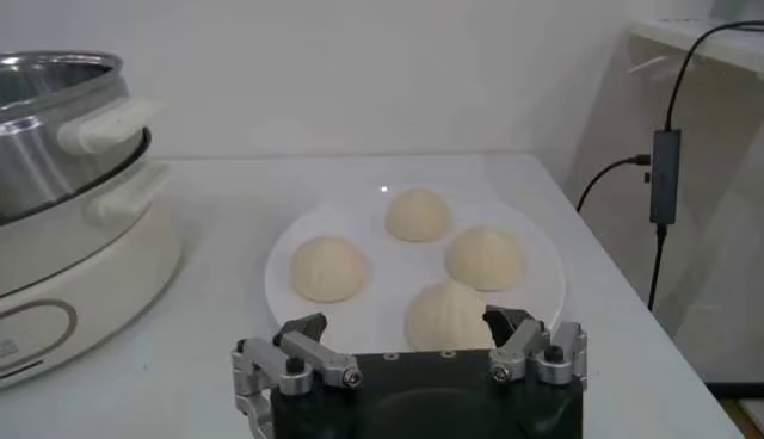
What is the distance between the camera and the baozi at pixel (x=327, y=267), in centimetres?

approx. 43.4 centimetres

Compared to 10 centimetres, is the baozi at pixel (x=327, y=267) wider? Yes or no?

no

